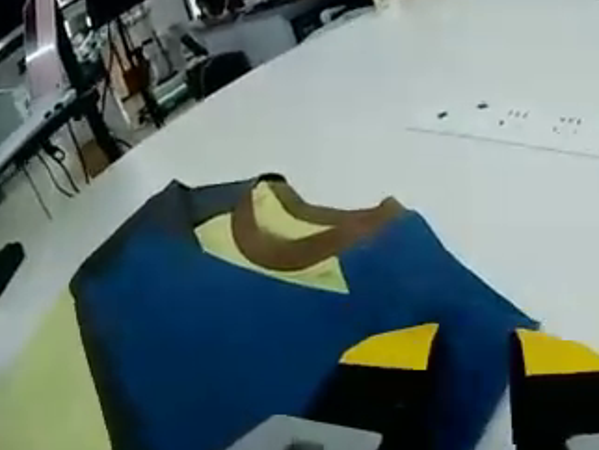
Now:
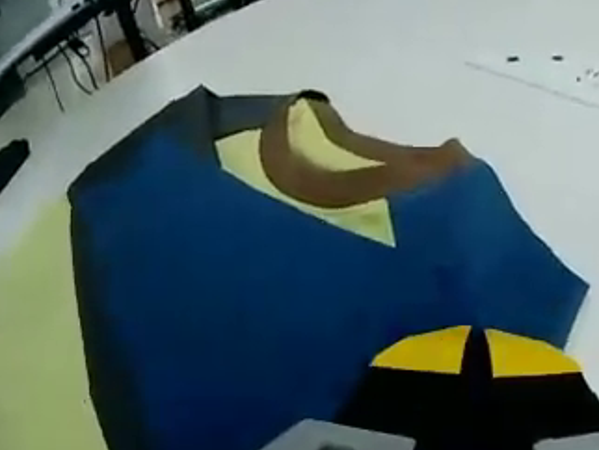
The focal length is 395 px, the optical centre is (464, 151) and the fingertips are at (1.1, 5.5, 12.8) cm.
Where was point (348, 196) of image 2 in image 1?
[307, 258]
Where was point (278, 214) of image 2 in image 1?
[251, 282]
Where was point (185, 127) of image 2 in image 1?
[165, 218]
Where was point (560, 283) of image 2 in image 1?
[492, 307]
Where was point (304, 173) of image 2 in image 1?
[270, 245]
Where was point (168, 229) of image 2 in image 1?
[163, 306]
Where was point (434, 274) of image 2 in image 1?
[382, 311]
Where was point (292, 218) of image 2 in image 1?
[263, 283]
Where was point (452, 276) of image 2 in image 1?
[398, 310]
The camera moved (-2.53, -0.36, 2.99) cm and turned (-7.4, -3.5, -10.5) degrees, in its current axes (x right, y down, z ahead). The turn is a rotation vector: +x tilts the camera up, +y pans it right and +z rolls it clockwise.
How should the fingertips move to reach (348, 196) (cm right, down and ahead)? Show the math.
In image 1: (307, 258)
Lens distortion: too large to triangulate
Depth by eye ≈ 17.4 cm
Right of the camera ≈ -5.3 cm
Down from the camera ≈ 2.0 cm
Offset = (right, down, depth) - fingertips = (-5.3, 2.0, 17.4) - (1.1, 5.5, 12.8) = (-6.4, -3.5, 4.6) cm
Would closing now pinch that exact spot? no
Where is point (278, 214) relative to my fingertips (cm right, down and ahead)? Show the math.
In image 1: (251, 282)
Lens distortion: too large to triangulate
Depth by eye ≈ 16.9 cm
Right of the camera ≈ -8.7 cm
Down from the camera ≈ 3.0 cm
Offset = (right, down, depth) - fingertips = (-8.7, 3.0, 16.9) - (1.1, 5.5, 12.8) = (-9.8, -2.5, 4.1) cm
Would closing now pinch that exact spot? no
